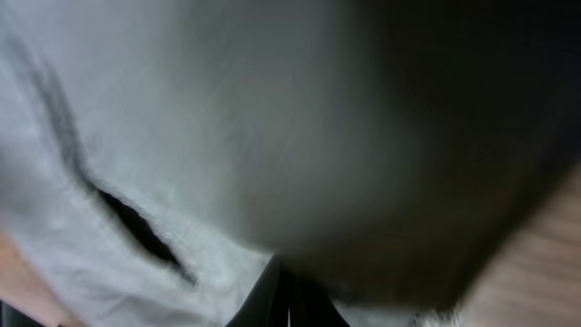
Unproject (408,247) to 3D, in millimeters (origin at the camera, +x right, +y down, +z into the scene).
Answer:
(41, 29, 99)

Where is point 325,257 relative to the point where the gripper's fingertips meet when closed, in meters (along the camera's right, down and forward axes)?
(0.015, 0.003, 0.021)

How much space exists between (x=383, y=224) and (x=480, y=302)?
0.043 meters

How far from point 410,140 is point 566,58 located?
0.035 metres

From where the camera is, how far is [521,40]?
0.061m

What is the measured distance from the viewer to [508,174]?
7.5 cm

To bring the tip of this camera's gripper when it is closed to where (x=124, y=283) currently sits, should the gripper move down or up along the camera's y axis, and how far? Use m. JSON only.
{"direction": "down", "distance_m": 0.048}

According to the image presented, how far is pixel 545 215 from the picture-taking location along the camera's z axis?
0.251 ft

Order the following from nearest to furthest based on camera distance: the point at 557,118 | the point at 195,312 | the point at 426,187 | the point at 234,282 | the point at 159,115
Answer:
the point at 557,118, the point at 426,187, the point at 159,115, the point at 234,282, the point at 195,312

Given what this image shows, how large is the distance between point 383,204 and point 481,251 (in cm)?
3.2

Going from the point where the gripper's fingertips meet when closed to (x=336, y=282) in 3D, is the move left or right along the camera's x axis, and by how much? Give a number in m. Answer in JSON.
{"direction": "right", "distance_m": 0.020}

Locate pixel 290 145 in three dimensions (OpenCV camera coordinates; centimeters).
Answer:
(0.1, -0.5, 9.7)

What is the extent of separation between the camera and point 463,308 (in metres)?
0.103

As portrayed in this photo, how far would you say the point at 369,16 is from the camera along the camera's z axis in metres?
0.071

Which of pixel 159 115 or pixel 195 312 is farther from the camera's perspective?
pixel 195 312

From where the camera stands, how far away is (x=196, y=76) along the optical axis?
98 millimetres

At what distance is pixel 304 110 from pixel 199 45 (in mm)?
39

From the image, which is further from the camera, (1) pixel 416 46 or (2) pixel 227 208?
(2) pixel 227 208

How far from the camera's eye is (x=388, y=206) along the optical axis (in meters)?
0.094

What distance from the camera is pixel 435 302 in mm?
106

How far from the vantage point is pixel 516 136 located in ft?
0.231

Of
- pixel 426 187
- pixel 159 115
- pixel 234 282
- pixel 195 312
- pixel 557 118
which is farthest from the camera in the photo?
pixel 195 312

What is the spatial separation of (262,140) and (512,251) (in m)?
0.083

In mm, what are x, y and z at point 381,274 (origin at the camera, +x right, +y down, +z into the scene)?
(35, 42, 109)

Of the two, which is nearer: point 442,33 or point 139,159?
point 442,33

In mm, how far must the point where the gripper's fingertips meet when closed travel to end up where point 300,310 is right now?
35
